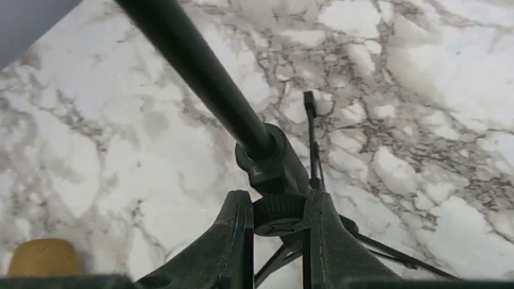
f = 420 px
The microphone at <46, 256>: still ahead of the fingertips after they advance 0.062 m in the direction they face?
no
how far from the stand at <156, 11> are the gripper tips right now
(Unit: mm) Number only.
86
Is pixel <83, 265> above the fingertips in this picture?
no
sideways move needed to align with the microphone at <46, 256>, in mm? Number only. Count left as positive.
+170
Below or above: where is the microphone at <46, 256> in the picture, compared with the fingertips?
below
